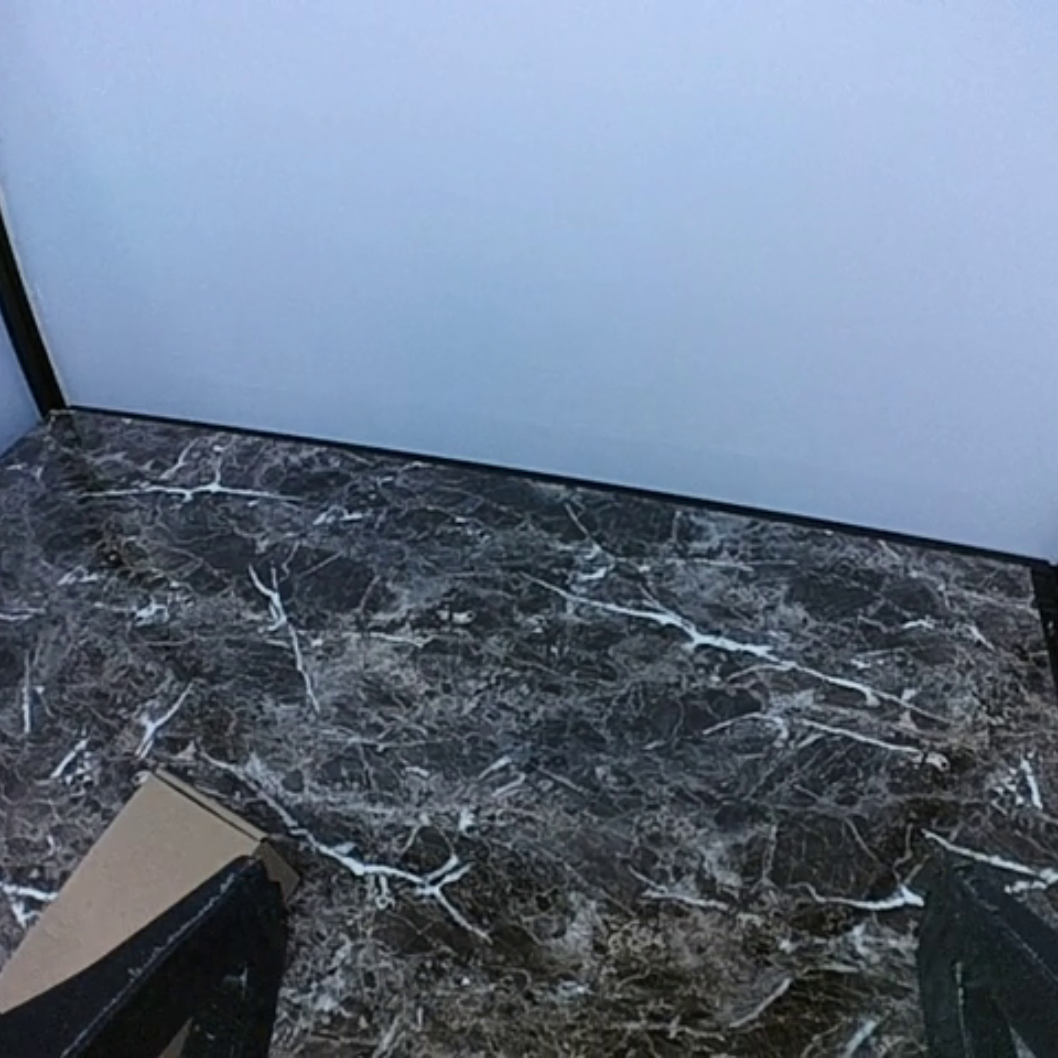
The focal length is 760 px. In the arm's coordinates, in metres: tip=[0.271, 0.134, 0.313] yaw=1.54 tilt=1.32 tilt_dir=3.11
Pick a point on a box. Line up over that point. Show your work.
Box: pixel (173, 836)
Spot straight below the gripper: below the image
Gap right in the image ≈ -0.229 m
Gap up in the image ≈ 0.116 m
Image right, in the arm's axes = (cos(yaw), sin(yaw)) = (cos(1.54), sin(1.54)) = (0.031, 1.000)
Image up, in the arm's axes = (-sin(yaw), cos(yaw)) = (-1.000, 0.031)
Move = gap right * image right + gap up * image up = -0.229 * (0.031, 1.000) + 0.116 * (-1.000, 0.031) = (-0.123, -0.225) m
Target = tip + move = (0.271, 0.134) + (-0.123, -0.225) = (0.148, -0.091) m
Distance to move = sqrt((-0.123)^2 + (-0.225)^2) = 0.256 m
Lined up before moving (within 0.02 m)? 0.256 >= 0.02, so no
